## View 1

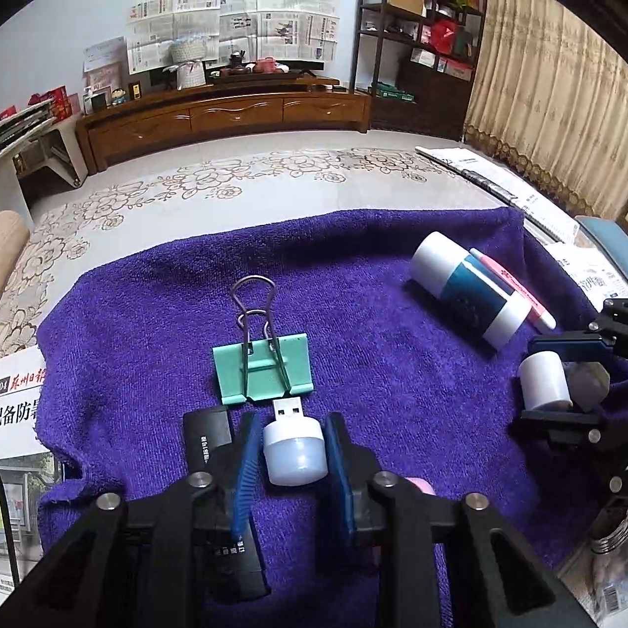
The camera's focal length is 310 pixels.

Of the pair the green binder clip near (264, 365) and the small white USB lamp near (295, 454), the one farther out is the green binder clip.
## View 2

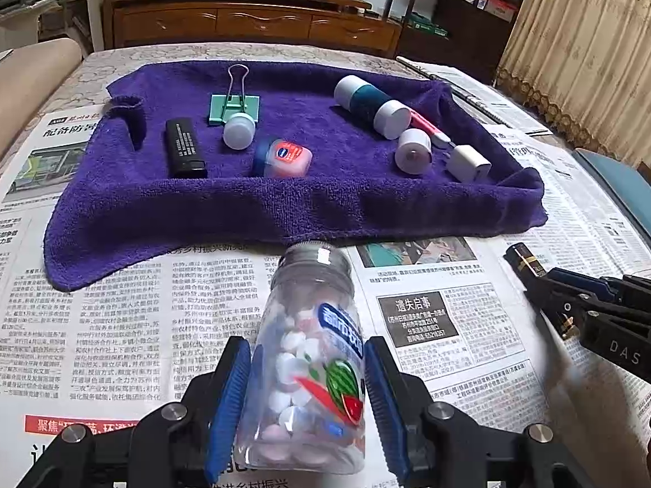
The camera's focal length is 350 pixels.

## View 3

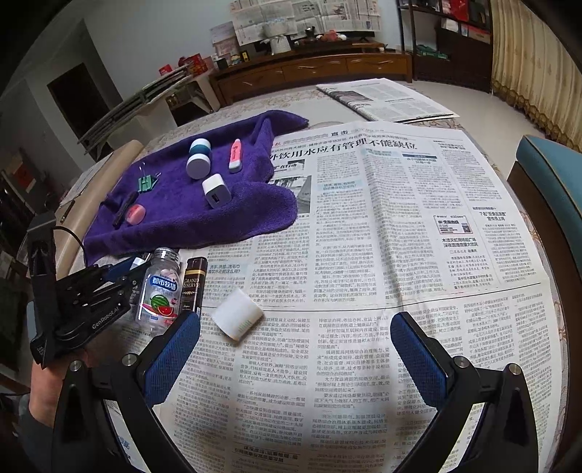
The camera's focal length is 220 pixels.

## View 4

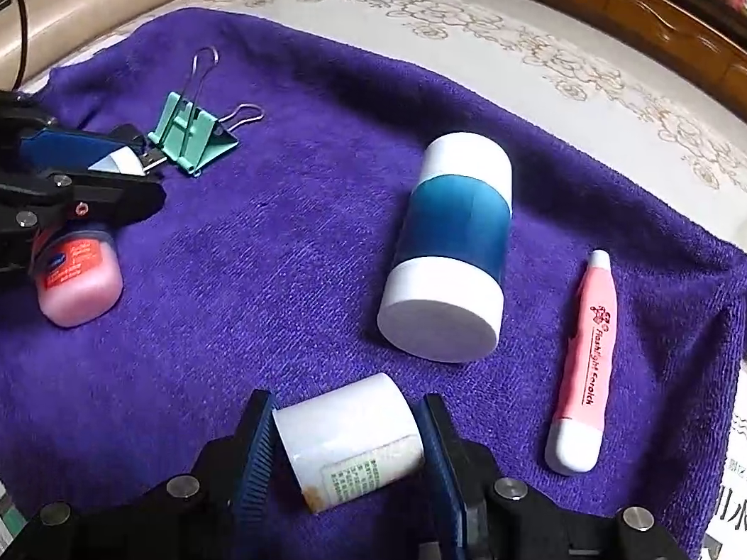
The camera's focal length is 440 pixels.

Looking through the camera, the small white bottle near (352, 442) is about 97 mm away.
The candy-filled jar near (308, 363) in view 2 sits 88 mm from the camera.
